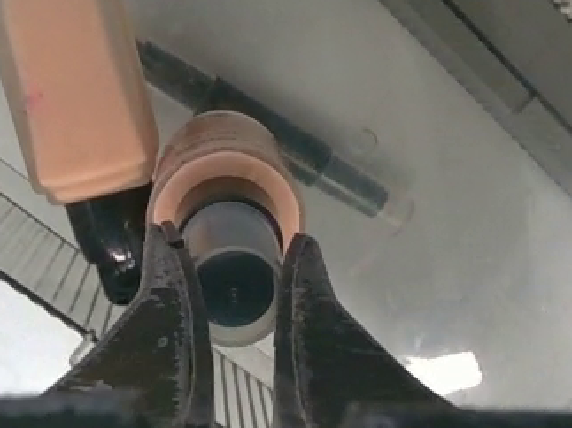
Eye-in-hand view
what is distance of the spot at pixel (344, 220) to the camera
The camera is 286mm from the spot at pixel (344, 220).
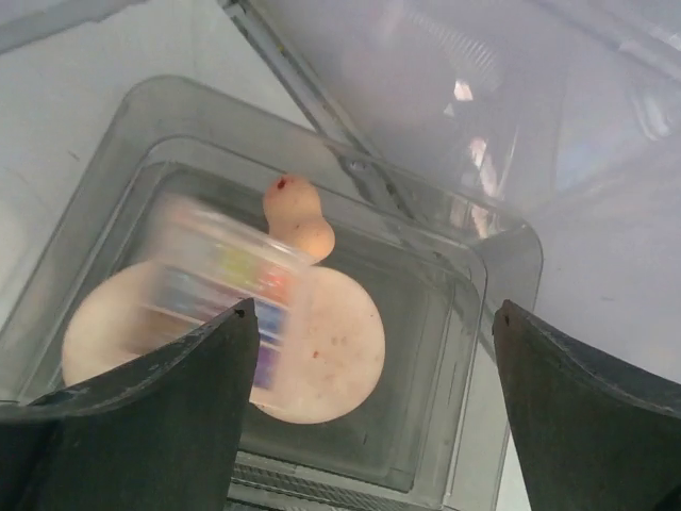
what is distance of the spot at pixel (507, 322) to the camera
The camera is 131mm from the spot at pixel (507, 322).
